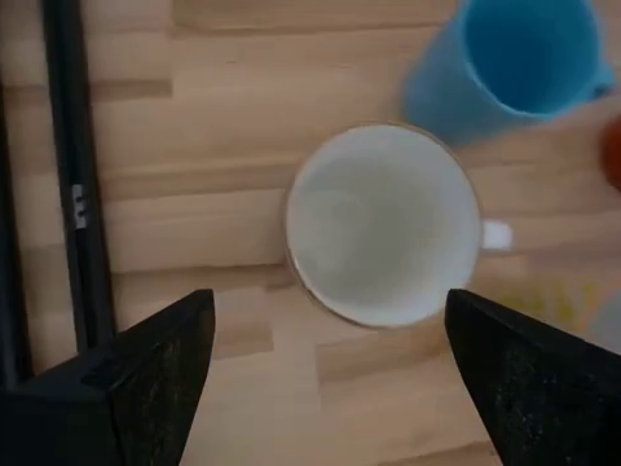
**Estimate how far from the lens the spot at pixel (144, 346) is. [inches]**
2.8 inches

**please estimate depth for the spot at pixel (67, 56)
[inches]**
10.4 inches

**What's the range from the camera to the spot at pixel (496, 431) in inches?**
3.4 inches

